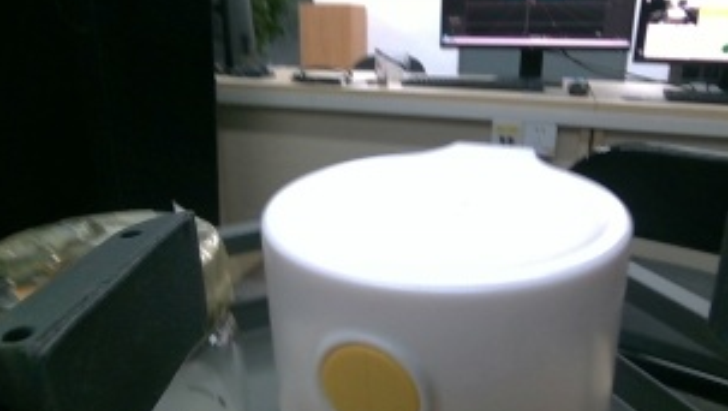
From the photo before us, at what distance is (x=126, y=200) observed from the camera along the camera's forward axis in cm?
140.6

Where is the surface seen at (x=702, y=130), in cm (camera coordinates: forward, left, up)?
(123.5, -85.1, 18.7)

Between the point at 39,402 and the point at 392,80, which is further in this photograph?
the point at 392,80

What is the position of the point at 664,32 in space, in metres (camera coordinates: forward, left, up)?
(1.432, -0.871, 0.503)

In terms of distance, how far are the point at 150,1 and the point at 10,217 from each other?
24.27 inches

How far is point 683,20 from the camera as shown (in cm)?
140.3

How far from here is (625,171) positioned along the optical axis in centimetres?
76.8

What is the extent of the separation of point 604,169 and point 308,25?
3.78 m

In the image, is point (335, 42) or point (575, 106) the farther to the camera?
point (335, 42)

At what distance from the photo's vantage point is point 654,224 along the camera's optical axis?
2.603 feet

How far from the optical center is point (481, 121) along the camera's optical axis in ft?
4.71

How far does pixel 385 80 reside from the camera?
1.67 m

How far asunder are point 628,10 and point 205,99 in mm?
1252

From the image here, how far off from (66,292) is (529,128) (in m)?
1.42

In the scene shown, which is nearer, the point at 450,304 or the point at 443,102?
the point at 450,304

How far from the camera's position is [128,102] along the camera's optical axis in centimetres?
134.5

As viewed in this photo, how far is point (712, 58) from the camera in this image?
1397mm
